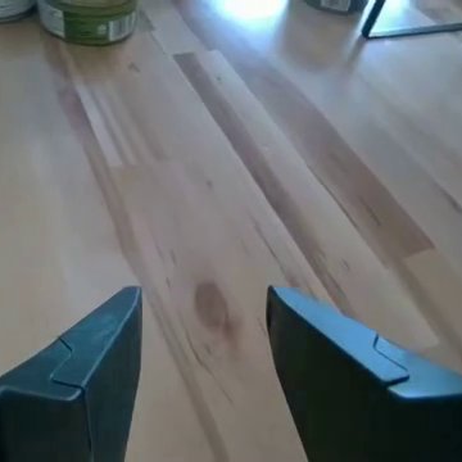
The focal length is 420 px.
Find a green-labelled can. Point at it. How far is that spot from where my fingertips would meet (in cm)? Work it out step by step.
Where the fingertips would meet: pixel (212, 304), depth: about 10.9 cm
Green-labelled can: pixel (84, 25), depth: about 32.5 cm
Ahead = object depth - fingertip depth = 32.5 - 10.9 = 21.6 cm
Right of the fingertips: about -8.0 cm
Down from the fingertips: about -18.2 cm
Total distance = sqrt(ahead^2 + right^2 + down^2) = sqrt(21.6^2 + (-8.0)^2 + (-18.2)^2) = 29.4 cm
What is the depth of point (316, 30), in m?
0.403
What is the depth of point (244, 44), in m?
0.372
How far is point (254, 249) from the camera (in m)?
0.239
